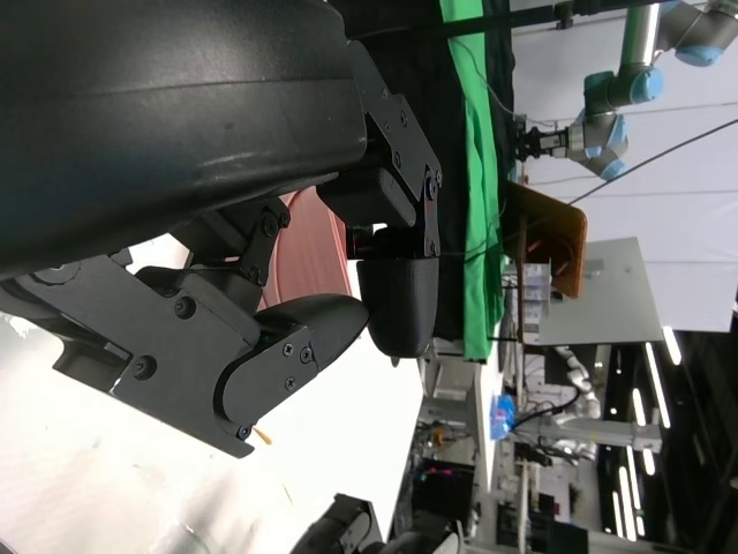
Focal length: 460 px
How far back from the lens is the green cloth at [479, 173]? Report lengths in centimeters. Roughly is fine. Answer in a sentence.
The distance from the camera to the green cloth at [479, 173] comes out to 105 cm.

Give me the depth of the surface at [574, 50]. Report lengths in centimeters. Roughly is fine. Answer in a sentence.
The range from the camera to the surface at [574, 50] is 161 cm.

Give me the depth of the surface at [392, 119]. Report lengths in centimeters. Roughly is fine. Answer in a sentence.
Measured from the camera, the surface at [392, 119] is 12 cm away.

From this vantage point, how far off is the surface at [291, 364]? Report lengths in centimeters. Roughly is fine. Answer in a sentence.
As far as I can tell, the surface at [291, 364] is 11 cm from the camera.

